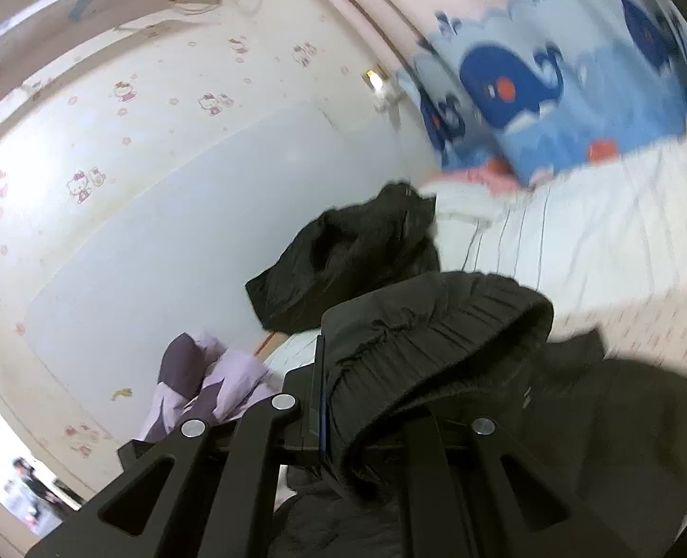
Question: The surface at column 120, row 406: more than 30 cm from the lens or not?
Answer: yes

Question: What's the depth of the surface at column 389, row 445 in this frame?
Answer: around 7.0 cm

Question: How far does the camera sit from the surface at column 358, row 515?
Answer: around 28.7 cm

